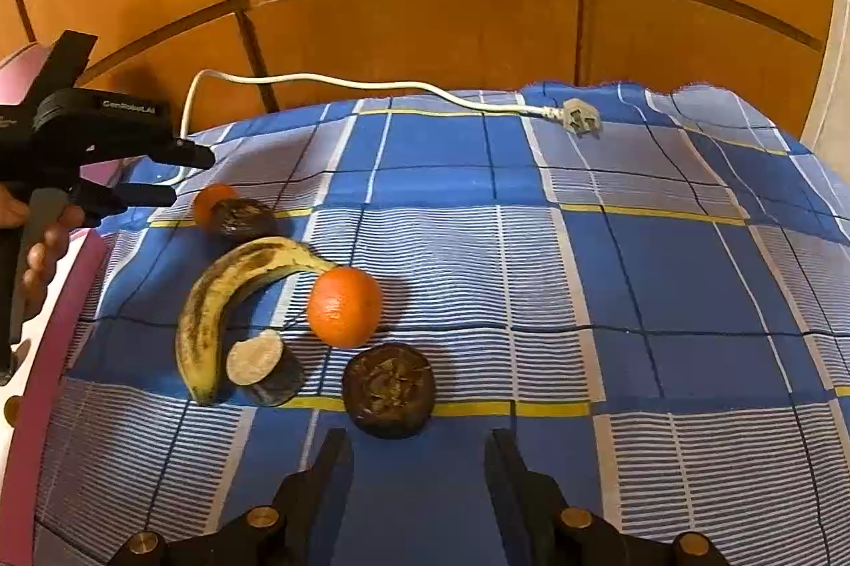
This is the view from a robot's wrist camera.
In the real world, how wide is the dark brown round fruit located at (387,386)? 4.1 cm
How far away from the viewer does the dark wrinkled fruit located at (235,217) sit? 25.7 cm
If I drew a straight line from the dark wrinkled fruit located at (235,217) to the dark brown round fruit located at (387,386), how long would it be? 17.3 cm
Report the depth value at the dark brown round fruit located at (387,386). 17.4 cm
